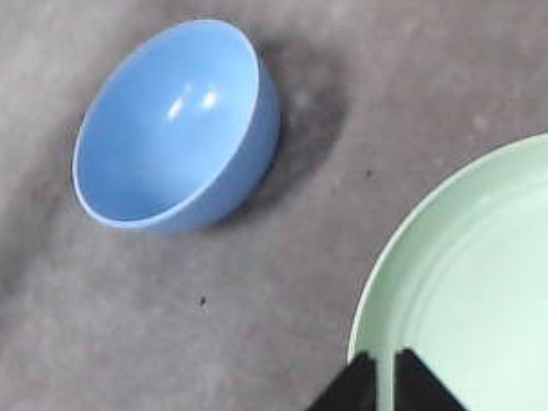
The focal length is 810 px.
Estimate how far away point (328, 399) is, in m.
0.104
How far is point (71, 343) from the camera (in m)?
0.502
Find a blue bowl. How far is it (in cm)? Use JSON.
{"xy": [179, 129], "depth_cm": 52.5}
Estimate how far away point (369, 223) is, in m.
0.434
